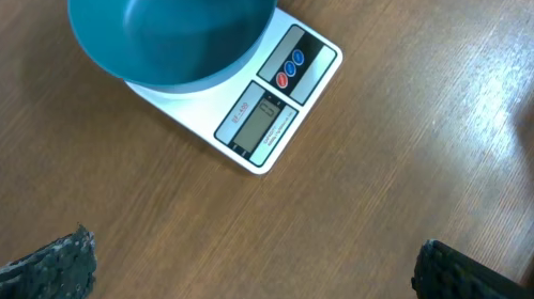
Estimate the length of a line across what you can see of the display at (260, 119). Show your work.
True span ≈ 5.1 cm
Edge pixels: (242, 147), (271, 104)
Apparent span = √((271 - 242)² + (147 - 104)²) = 52 px
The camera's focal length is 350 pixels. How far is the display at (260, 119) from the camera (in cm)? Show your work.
Distance = focal length × true span / apparent span = 350 × 5.1 / 52 = 34.3 cm
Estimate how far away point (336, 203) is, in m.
0.335
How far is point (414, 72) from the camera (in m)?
0.361
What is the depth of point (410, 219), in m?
0.330
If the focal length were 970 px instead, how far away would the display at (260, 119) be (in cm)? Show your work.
Distance = focal length × true span / apparent span = 970 × 5.1 / 52 = 95.1 cm
